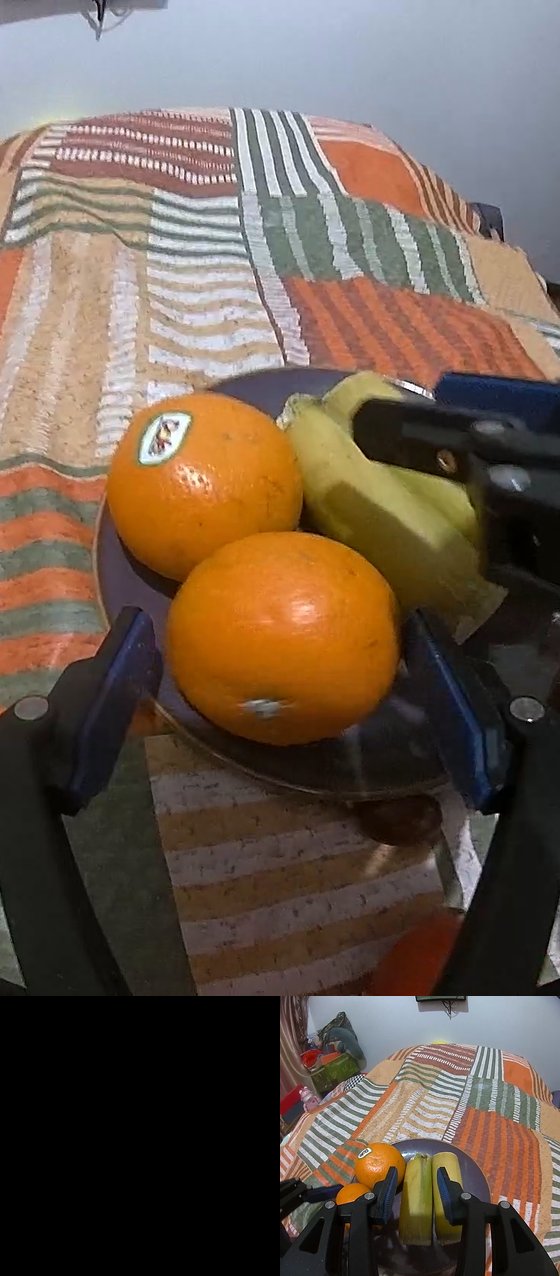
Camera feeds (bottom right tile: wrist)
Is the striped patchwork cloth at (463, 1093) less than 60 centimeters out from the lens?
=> Yes.
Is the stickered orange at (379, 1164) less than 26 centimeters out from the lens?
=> Yes.
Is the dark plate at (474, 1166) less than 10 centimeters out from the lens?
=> No.
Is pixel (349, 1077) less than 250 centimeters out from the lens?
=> Yes.
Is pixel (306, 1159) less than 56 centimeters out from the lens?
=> Yes.
